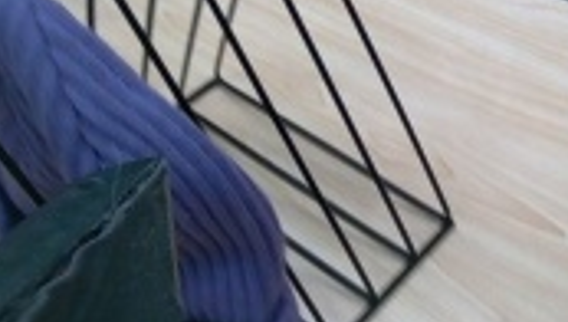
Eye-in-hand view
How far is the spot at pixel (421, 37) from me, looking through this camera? That's 48.5 cm.
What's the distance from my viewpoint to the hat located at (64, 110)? 23.8 cm from the camera.
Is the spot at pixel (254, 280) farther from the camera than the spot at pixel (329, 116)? no
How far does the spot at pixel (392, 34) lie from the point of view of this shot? 49.0 cm or so.
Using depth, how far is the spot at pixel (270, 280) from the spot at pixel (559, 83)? roughly 26.0 cm
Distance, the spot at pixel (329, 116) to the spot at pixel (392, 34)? It comes to 8.7 cm.
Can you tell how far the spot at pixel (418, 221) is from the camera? I'd say 38.4 cm.
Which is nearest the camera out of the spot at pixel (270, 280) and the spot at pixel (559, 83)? The spot at pixel (270, 280) is in front.
